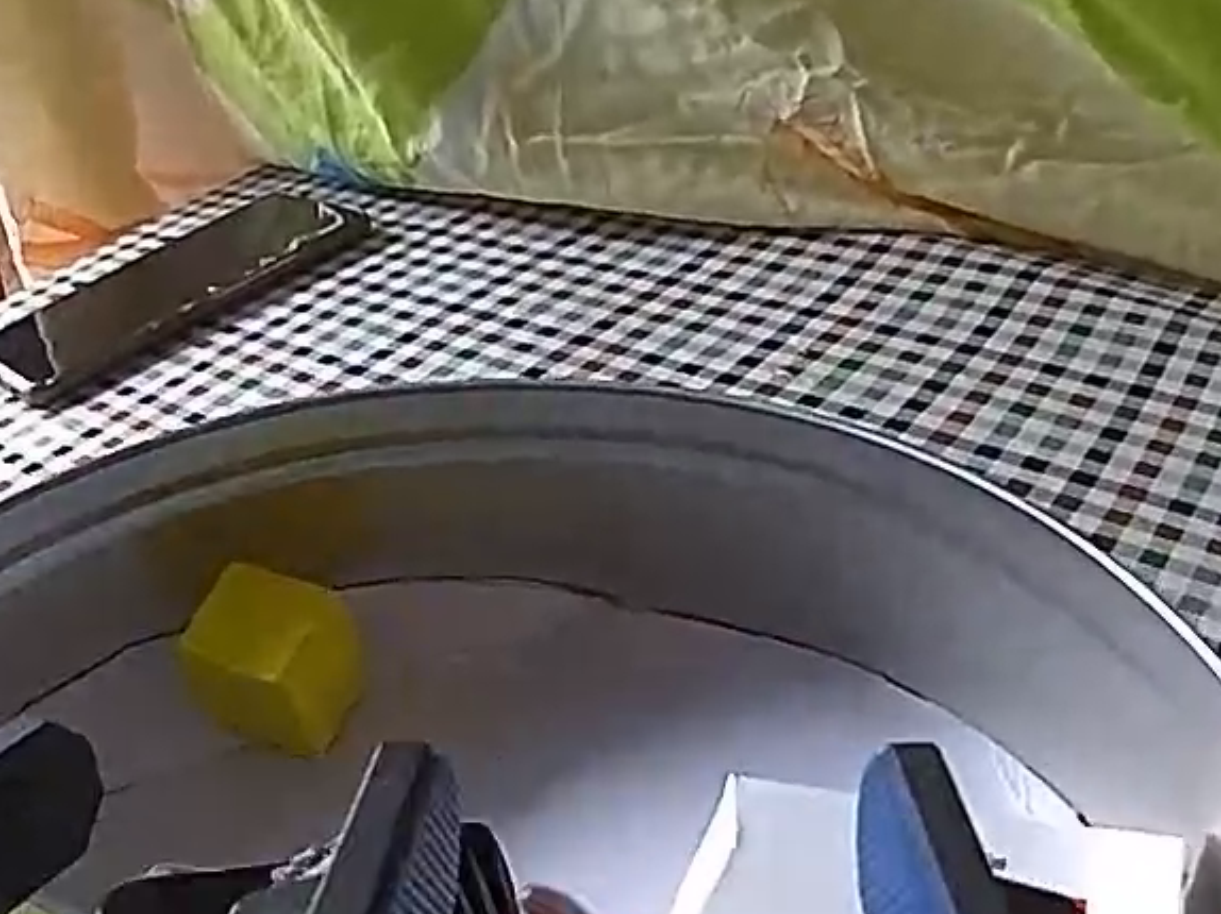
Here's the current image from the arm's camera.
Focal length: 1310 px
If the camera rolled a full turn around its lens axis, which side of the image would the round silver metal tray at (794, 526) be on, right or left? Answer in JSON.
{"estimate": "right"}

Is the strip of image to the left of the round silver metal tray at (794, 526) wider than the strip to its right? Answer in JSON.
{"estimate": "yes"}

